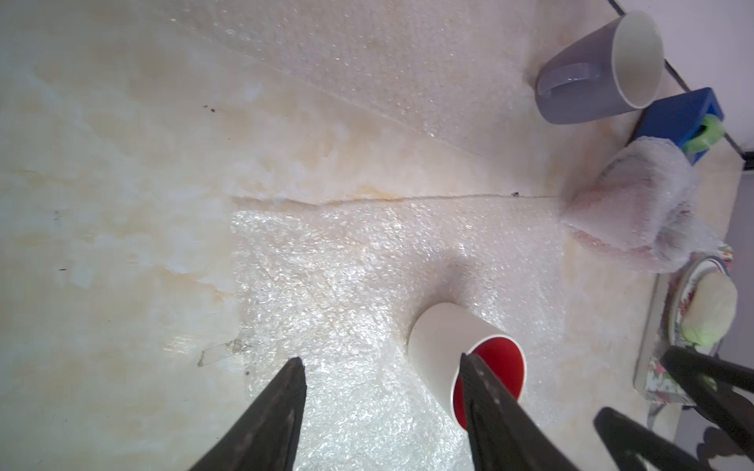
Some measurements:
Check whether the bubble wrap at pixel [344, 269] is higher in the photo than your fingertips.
Yes.

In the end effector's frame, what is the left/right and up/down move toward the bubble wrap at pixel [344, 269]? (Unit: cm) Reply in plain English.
To center the bubble wrap at pixel [344, 269] on the tool axis, the gripper moves 3.2cm to the left and 5.8cm down.

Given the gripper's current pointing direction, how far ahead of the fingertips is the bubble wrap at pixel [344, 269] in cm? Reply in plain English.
The bubble wrap at pixel [344, 269] lies ahead of the gripper tips, along the gripper axis, by 14.7cm.

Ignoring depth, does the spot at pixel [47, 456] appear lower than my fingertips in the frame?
Yes.

